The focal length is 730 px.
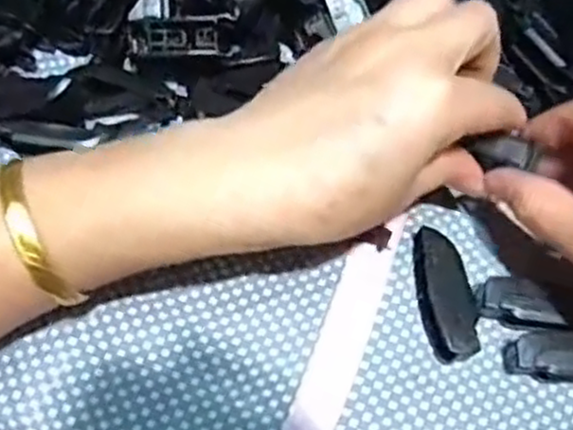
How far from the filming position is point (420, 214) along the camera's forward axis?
0.323 m

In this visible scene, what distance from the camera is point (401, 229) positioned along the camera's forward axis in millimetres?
318

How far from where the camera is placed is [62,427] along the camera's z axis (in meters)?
0.280

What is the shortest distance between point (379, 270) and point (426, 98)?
94 mm

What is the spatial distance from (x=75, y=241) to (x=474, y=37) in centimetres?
15.5

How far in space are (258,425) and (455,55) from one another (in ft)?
0.513

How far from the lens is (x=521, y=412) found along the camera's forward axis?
0.288 meters

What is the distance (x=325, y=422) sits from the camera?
0.283 m

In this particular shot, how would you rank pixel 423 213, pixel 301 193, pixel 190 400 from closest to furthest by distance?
1. pixel 301 193
2. pixel 190 400
3. pixel 423 213

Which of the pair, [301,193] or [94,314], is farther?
[94,314]

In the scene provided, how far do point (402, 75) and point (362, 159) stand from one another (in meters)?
0.033

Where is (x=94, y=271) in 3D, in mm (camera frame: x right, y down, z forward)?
(-64, 19, 245)

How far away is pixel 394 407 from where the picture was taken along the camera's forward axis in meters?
0.286

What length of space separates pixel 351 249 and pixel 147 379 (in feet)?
0.326

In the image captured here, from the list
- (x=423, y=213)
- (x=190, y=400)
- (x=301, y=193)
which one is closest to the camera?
(x=301, y=193)

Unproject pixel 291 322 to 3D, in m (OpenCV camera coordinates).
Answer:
(0.002, 0.044, 0.300)

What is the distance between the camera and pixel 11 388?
28.6cm

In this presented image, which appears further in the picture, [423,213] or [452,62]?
[423,213]

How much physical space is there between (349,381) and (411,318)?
38mm

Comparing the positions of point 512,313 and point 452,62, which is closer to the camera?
point 452,62

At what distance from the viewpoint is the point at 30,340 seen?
29.2 cm

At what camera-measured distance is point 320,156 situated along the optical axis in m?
0.241

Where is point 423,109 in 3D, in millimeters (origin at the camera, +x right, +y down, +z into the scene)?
(45, -35, 239)
